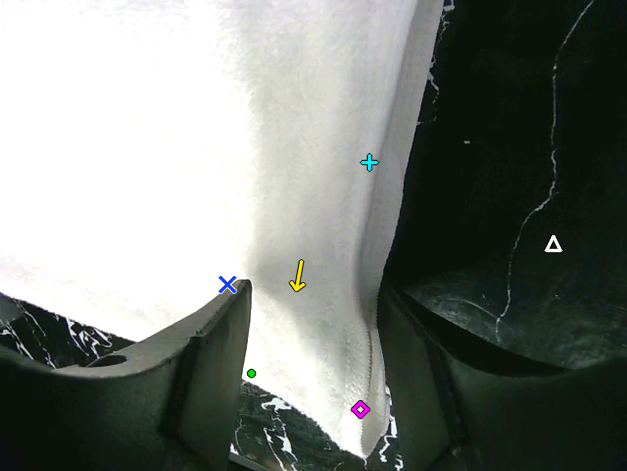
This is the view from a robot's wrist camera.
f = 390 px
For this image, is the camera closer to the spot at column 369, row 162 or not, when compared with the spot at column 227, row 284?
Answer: Yep.
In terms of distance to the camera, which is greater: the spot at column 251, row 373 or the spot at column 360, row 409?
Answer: The spot at column 251, row 373.
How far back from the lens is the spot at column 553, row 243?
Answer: 11.7 cm.
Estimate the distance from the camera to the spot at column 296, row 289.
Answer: 14.9 cm.
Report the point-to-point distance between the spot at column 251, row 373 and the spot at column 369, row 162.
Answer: 11.6 cm.
